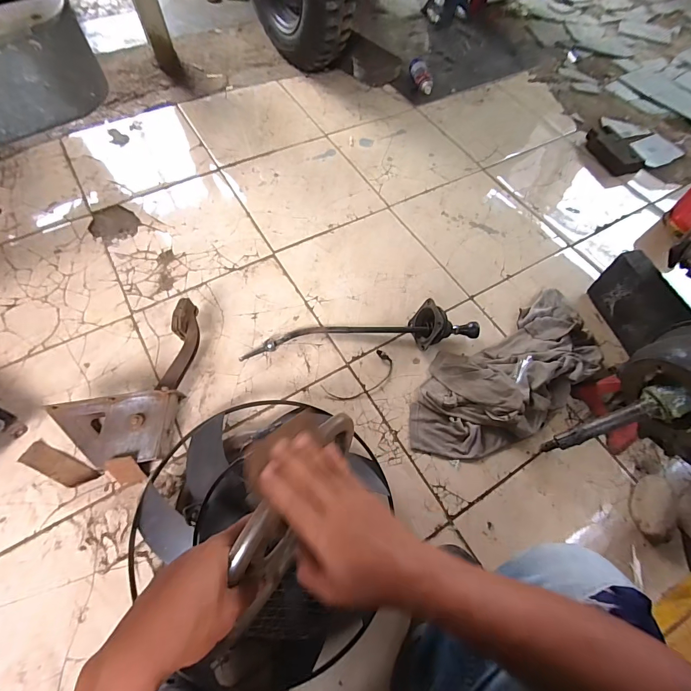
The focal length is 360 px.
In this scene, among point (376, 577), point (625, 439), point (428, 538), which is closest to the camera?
point (376, 577)

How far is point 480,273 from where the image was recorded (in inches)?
40.32

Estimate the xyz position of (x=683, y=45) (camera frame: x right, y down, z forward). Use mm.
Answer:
(1408, -1251, 1510)

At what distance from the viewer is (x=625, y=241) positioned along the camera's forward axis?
1.116 m

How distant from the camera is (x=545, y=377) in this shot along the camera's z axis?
32.54 inches

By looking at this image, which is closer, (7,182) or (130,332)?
(130,332)

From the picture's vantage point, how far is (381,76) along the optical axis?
1355mm

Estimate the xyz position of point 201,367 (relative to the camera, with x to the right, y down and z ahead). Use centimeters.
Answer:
(-34.1, 5.2, 86.0)

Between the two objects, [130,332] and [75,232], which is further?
[75,232]

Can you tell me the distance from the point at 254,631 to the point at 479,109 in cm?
162.0

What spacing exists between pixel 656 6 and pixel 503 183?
140.5 cm

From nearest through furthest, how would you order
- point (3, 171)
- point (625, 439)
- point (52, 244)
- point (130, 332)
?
point (625, 439), point (130, 332), point (52, 244), point (3, 171)

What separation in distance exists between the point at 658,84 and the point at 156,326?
200.2 centimetres

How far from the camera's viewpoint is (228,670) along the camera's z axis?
58.9 cm

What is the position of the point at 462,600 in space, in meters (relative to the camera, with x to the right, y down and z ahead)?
(0.091, 0.197, 0.280)

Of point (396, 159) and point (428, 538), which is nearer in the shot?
point (428, 538)

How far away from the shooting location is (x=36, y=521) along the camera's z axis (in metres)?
0.687

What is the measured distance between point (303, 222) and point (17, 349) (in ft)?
2.548

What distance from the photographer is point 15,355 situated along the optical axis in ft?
2.759

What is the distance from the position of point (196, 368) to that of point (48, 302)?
432 millimetres

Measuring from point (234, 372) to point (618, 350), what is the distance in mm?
977

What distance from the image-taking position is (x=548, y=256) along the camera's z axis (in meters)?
1.074

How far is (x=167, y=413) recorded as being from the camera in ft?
2.440
